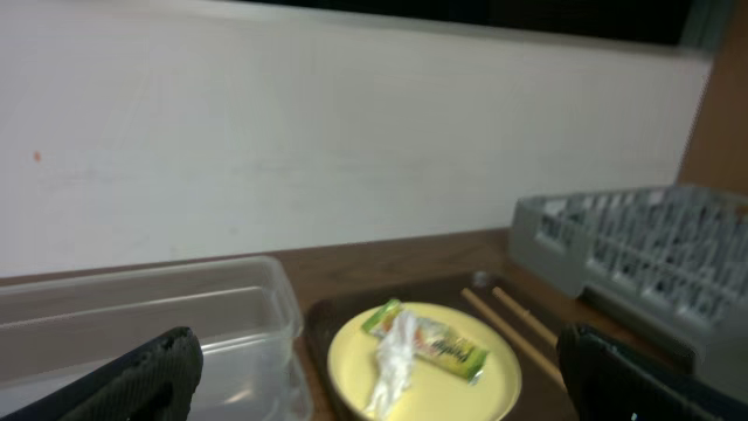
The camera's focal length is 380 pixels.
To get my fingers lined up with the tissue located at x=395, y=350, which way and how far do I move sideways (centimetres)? From here, 1.8 centimetres right.
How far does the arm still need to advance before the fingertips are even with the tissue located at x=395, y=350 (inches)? I'd say 7.9 inches.
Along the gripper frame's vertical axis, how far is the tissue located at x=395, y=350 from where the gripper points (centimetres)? Move the gripper 21.2 centimetres down.
